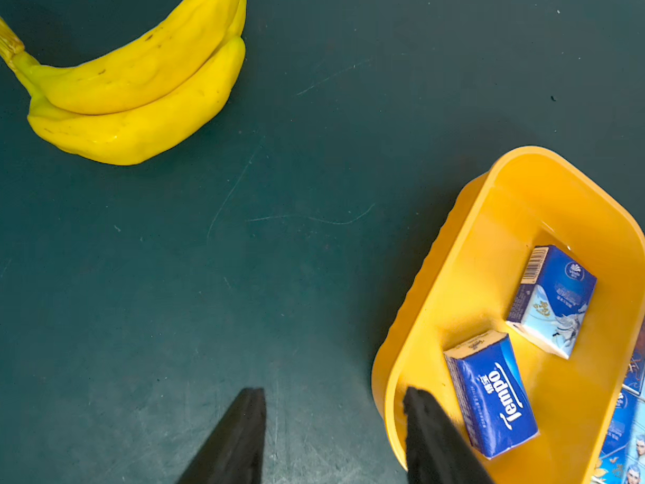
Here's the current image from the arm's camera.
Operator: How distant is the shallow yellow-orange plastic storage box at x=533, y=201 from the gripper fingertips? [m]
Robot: Approximately 0.300m.
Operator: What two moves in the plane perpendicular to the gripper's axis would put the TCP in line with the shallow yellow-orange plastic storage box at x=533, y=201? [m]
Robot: 0.181m to the right; 0.051m down.
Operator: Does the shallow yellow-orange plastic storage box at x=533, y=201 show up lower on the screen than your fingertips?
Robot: No.
